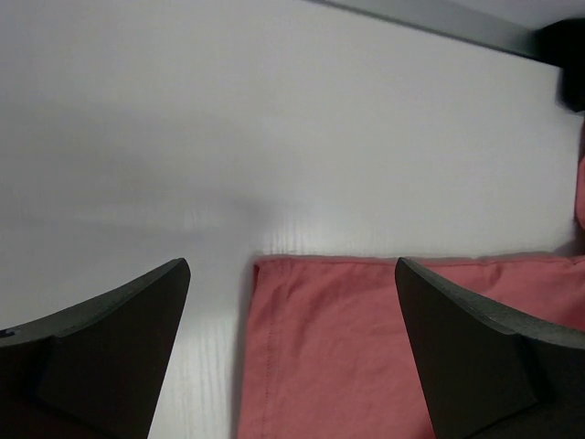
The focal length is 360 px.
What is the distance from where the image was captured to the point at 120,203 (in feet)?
0.55

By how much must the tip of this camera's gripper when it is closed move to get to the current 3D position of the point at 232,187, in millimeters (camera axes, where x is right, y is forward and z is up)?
(-31, 38, 37)

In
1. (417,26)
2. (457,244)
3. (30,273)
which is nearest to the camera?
(30,273)

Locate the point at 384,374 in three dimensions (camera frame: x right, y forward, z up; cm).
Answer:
(6.0, 23.9, -10.0)

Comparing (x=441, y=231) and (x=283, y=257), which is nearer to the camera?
(x=283, y=257)

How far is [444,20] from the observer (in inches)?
9.54

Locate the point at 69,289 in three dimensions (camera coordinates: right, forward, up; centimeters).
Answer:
(-10.3, 16.2, -2.9)

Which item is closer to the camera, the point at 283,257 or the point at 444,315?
the point at 444,315

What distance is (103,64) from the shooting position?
157 mm

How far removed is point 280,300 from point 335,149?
92 mm

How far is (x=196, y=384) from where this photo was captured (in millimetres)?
192

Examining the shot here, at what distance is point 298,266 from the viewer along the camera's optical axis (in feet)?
0.67

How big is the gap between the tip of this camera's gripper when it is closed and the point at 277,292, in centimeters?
5.3

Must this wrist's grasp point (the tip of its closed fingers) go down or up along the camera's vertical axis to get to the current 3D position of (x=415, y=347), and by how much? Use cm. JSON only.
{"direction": "down", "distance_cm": 2.6}

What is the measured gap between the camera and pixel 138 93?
0.539ft

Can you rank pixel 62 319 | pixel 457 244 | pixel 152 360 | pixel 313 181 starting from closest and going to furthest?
pixel 62 319
pixel 152 360
pixel 313 181
pixel 457 244

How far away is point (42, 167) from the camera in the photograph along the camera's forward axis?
152 millimetres

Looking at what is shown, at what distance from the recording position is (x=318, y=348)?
0.700 feet

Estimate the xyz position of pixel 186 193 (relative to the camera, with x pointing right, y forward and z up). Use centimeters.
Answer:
(-5.4, 17.8, 1.6)

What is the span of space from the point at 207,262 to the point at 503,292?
9.06 inches

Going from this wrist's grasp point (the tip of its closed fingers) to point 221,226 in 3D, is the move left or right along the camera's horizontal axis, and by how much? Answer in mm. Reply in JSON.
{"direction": "left", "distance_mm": 37}

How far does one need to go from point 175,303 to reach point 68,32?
4.86 inches

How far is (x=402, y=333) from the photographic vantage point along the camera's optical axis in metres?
0.24

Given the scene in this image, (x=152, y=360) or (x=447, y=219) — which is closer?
(x=152, y=360)

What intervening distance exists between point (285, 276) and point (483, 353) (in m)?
0.13

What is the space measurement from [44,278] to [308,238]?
0.13m
